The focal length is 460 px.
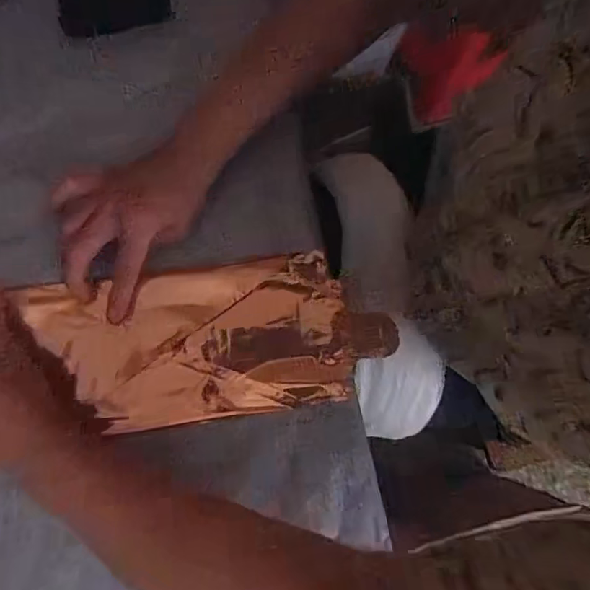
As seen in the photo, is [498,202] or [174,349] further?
[174,349]

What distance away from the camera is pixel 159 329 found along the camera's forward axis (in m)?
0.38

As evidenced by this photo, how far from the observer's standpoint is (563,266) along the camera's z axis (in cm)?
26.7

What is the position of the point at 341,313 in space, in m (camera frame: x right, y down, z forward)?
(0.038, 0.015, 0.401)

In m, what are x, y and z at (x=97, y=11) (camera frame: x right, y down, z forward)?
(-0.199, -0.284, 0.418)

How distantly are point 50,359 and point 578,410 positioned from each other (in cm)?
36.1

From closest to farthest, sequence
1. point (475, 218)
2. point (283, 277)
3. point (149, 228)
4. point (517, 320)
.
point (517, 320)
point (475, 218)
point (149, 228)
point (283, 277)

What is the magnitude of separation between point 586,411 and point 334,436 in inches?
7.25

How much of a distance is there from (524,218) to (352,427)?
0.20 metres

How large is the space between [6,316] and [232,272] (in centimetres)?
19.1

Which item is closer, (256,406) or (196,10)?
(256,406)

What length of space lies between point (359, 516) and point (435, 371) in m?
0.16

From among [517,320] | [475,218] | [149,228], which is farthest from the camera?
[149,228]

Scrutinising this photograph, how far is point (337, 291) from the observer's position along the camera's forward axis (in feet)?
1.33

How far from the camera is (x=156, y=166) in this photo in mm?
378

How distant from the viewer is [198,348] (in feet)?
1.25

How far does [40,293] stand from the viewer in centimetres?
37.1

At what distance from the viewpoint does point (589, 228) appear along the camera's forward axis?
25.5 cm

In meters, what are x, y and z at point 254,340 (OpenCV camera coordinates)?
(-0.036, 0.037, 0.391)

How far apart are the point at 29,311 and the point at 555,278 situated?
38.0cm

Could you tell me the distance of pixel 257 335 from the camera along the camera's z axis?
0.39 m

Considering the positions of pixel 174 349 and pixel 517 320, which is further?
pixel 174 349

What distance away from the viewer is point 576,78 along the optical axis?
9.72 inches
